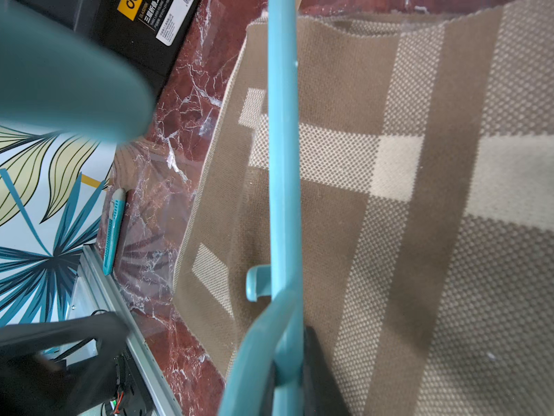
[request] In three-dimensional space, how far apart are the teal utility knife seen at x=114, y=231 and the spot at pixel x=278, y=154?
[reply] 48.0 centimetres
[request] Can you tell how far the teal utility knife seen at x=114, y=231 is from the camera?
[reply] 44.8 centimetres
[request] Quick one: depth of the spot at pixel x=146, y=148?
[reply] 40.8 centimetres
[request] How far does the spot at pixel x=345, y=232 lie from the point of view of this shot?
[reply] 13.9 centimetres
